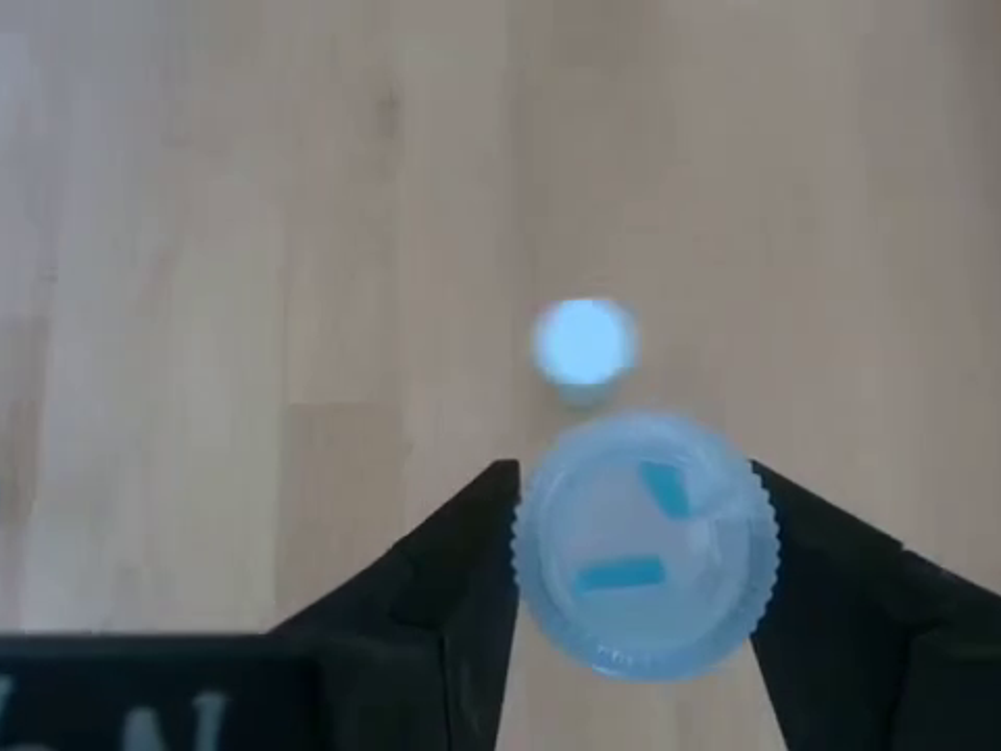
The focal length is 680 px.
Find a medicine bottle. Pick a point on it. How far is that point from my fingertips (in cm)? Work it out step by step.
Where the fingertips would meet: pixel (626, 487), depth ≈ 10.9 cm
Medicine bottle: pixel (645, 547), depth ≈ 8.0 cm
Ahead = object depth - fingertip depth = 8.0 - 10.9 = -2.9 cm
Right of the fingertips ≈ -0.1 cm
Down from the fingertips ≈ 0.2 cm
Total distance = sqrt(ahead^2 + right^2 + down^2) = sqrt((-2.9)^2 + (-0.1)^2 + 0.2^2) = 2.9 cm
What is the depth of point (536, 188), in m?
0.277
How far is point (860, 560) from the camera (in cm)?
7.0
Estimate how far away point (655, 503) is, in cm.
8.1
